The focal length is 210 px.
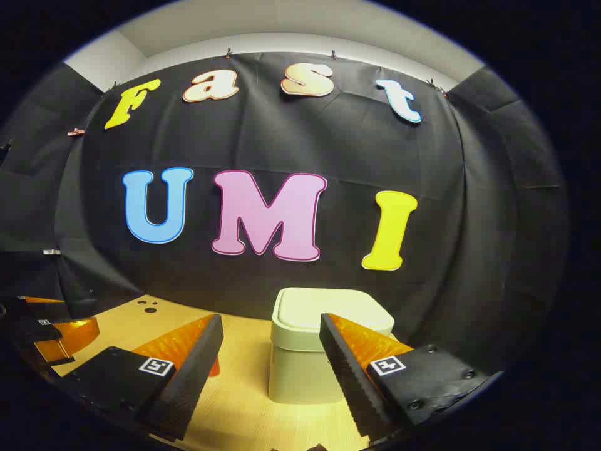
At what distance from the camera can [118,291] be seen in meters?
0.614

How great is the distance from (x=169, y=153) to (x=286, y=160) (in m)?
0.406

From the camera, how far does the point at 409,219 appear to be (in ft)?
1.985

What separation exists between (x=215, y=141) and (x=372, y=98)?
0.598m

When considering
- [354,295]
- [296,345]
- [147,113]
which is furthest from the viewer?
[147,113]

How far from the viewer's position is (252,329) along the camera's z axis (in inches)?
24.96

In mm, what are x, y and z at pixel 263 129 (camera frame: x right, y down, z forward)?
(-105, -347, 569)

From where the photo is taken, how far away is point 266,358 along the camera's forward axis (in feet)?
1.514

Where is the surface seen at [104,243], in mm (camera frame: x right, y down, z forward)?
(-849, 83, 563)

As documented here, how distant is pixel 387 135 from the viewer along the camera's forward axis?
0.578 meters

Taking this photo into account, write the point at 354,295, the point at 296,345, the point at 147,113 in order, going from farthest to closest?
the point at 147,113 → the point at 354,295 → the point at 296,345

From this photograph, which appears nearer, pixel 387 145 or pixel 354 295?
pixel 354 295

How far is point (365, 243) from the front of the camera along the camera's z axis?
0.619 meters

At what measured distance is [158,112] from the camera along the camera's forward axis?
497 millimetres

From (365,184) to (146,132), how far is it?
0.803 meters

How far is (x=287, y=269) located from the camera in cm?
63.4

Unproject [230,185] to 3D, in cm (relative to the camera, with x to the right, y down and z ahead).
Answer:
(-21.2, -14.1, 58.0)

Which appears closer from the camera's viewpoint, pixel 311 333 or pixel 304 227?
pixel 311 333

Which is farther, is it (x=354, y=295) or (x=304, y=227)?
(x=304, y=227)

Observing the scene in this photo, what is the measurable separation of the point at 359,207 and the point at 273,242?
11.37 inches

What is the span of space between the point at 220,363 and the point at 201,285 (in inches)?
14.05

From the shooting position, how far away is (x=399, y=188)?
1.941ft

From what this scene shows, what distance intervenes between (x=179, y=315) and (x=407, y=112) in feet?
4.166
